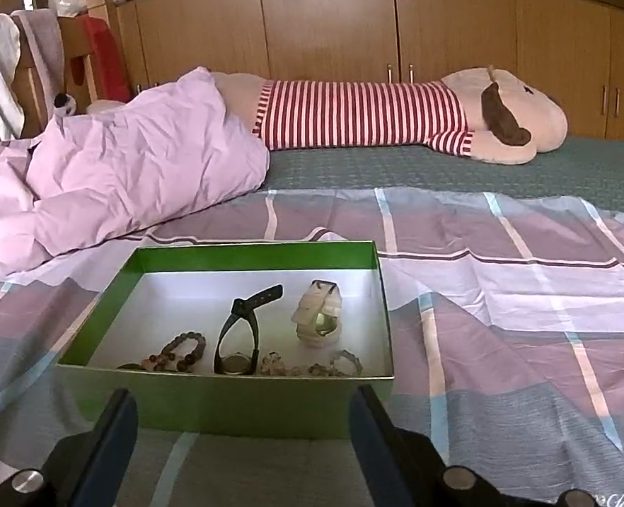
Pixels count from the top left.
viewer distance to the soft sheet at (536, 334) - 0.43 metres.
distance camera to pixel (461, 29) - 1.13 metres.
the green box at (225, 408) depth (from camera) - 0.32 metres.
pixel (86, 477) depth - 0.07 metres.
more distant: pixel (445, 122) or pixel (39, 63) - Pixel (445, 122).
